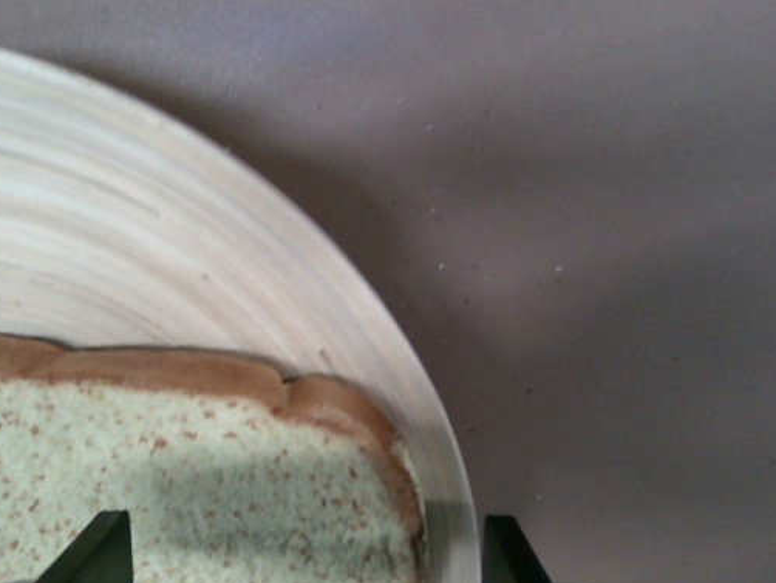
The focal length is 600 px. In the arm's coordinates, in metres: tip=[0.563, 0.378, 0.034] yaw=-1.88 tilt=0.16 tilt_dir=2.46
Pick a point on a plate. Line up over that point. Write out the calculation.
Plate: at (30, 200)
Going straight down, the gripper lands at: (312, 528)
Offset right in the image ≈ -0.069 m
Offset up in the image ≈ 0.089 m
Image right, in the arm's axes = (cos(yaw), sin(yaw)) = (cos(-1.88), sin(-1.88)) = (-0.304, -0.953)
Image up, in the arm's axes = (-sin(yaw), cos(yaw)) = (0.953, -0.304)
Move = offset right × image right + offset up × image up = -0.069 × (-0.304, -0.953) + 0.089 × (0.953, -0.304) = (0.106, 0.039) m
New position = tip + move = (0.563, 0.378) + (0.106, 0.039) = (0.669, 0.417) m
Distance to move = √(0.106² + 0.039²) = 0.113 m
Lined up before moving (within 0.02 m)? 0.113 ≥ 0.02, so no
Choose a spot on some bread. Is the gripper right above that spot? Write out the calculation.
Bread: at (266, 492)
Going straight down, the gripper lands at: (312, 528)
Offset right in the image ≈ -0.010 m
Offset up in the image ≈ 0.016 m
Image right, in the arm's axes = (cos(yaw), sin(yaw)) = (cos(-1.88), sin(-1.88)) = (-0.304, -0.953)
Image up, in the arm's axes = (-sin(yaw), cos(yaw)) = (0.953, -0.304)
Move = offset right × image right + offset up × image up = -0.010 × (-0.304, -0.953) + 0.016 × (0.953, -0.304) = (0.018, 0.005) m
New position = tip + move = (0.563, 0.378) + (0.018, 0.005) = (0.581, 0.383) m
Distance to move = √(0.018² + 0.005²) = 0.019 m
Lined up (within 0.02 m)? 0.019 < 0.02, so yes
